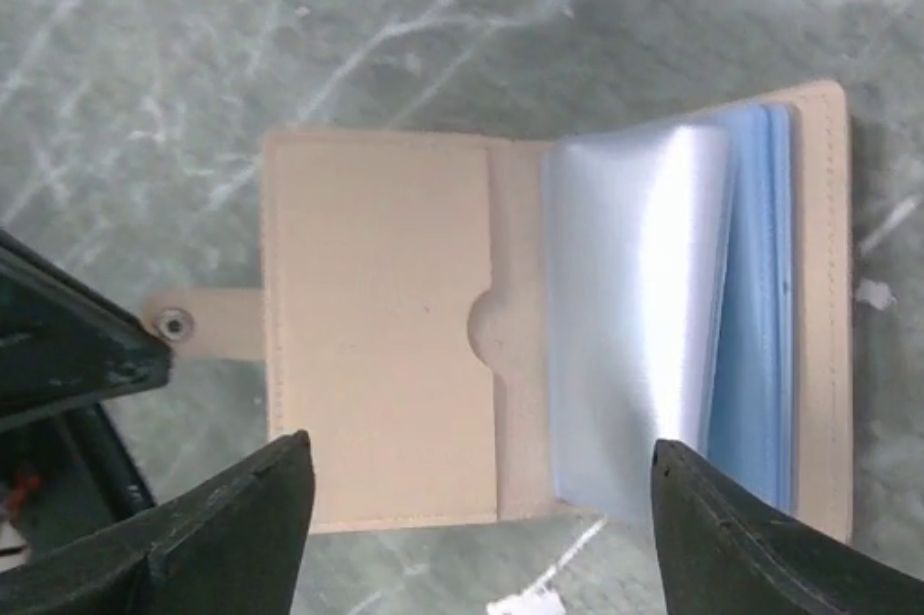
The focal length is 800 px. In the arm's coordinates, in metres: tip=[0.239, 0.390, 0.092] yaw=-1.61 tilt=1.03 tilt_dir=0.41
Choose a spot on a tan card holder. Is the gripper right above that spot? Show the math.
Tan card holder: pixel (389, 323)
Spot straight below the gripper: (611, 435)
Error right in the image ≈ -0.053 m
Error up in the image ≈ 0.028 m
Image right, in the arm's axes = (cos(yaw), sin(yaw)) = (cos(-1.61), sin(-1.61)) = (-0.039, -0.999)
Image up, in the arm's axes = (-sin(yaw), cos(yaw)) = (0.999, -0.039)
Move = error right * image right + error up * image up = -0.053 * (-0.039, -0.999) + 0.028 * (0.999, -0.039) = (0.030, 0.052) m
Target = tip + move = (0.239, 0.390) + (0.030, 0.052) = (0.269, 0.442) m
Length of the move = sqrt(0.030^2 + 0.052^2) = 0.060 m
Lined up (within 0.02 m)? 0.060 >= 0.02, so no
